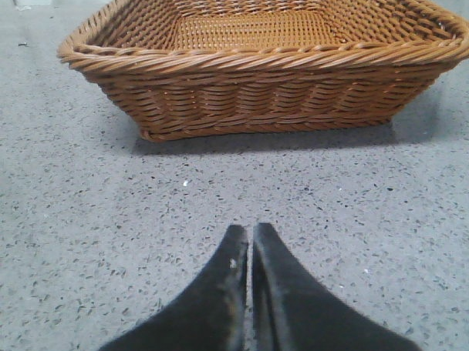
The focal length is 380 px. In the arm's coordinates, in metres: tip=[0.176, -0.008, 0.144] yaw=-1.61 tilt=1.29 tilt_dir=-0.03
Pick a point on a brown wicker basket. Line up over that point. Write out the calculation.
Brown wicker basket: pixel (270, 88)
Where the gripper would land: (244, 340)
Offset right in the picture ≈ 0.014 m
Offset up in the picture ≈ 0.127 m
Picture right, in the arm's axes = (cos(yaw), sin(yaw)) = (cos(-1.61), sin(-1.61)) = (-0.039, -0.999)
Picture up, in the arm's axes = (-sin(yaw), cos(yaw)) = (0.999, -0.039)
Move = offset right × picture right + offset up × picture up = 0.014 × (-0.039, -0.999) + 0.127 × (0.999, -0.039) = (0.126, -0.019) m
Goal = tip + move = (0.176, -0.008) + (0.126, -0.019) = (0.302, -0.027) m
Distance to move = √(0.126² + (-0.019)²) = 0.127 m
Lined up before the move (within 0.02 m)? 0.127 ≥ 0.02, so no
